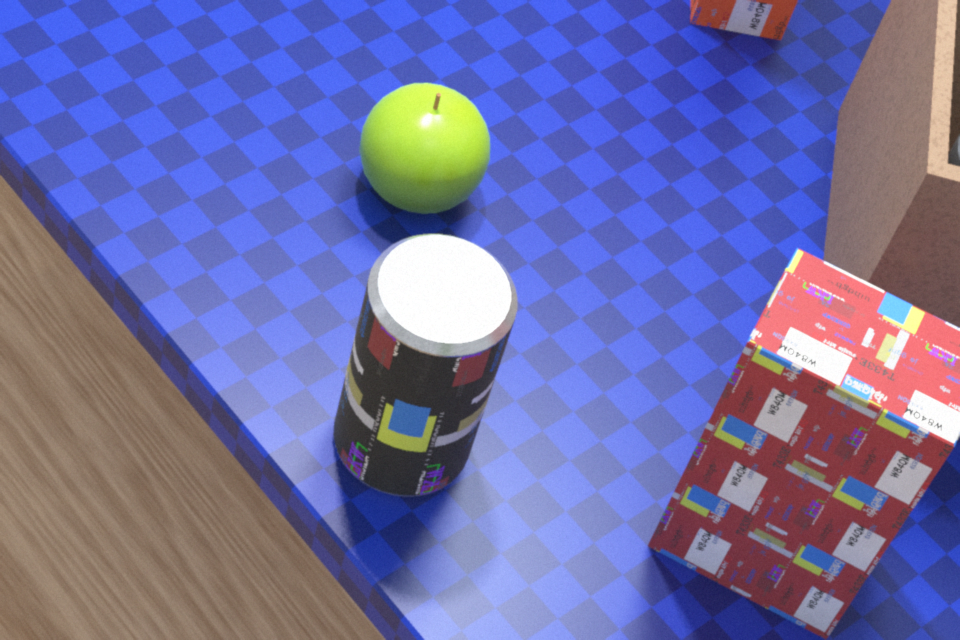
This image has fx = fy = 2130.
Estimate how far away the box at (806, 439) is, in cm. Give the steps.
True size ≈ 9.3 cm
Opposite edges: (721, 394), (919, 498)
Size in the image = sqrt((919 - 721)^2 + (498 - 394)^2) = 224 px
Depth = focal length * true size / size in the image = 2130 * 9.3 / 224 = 88.4 cm
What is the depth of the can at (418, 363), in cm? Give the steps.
True size ≈ 6.4 cm
Opposite edges: (352, 347), (493, 383)
Size in the image = sqrt((493 - 352)^2 + (383 - 347)^2) = 146 px
Depth = focal length * true size / size in the image = 2130 * 6.4 / 146 = 93.4 cm
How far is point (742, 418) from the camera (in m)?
0.91
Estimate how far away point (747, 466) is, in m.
0.93
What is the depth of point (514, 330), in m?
1.07
